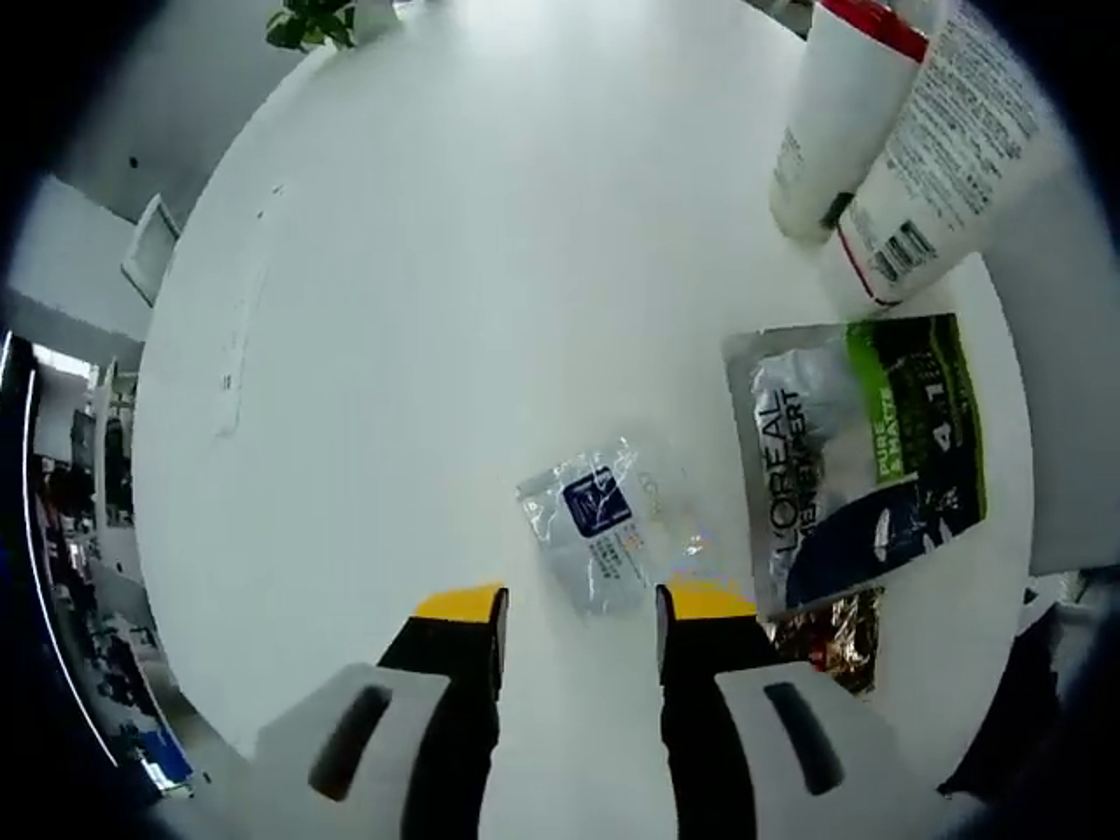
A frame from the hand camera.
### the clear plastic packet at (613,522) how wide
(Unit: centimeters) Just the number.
6.3

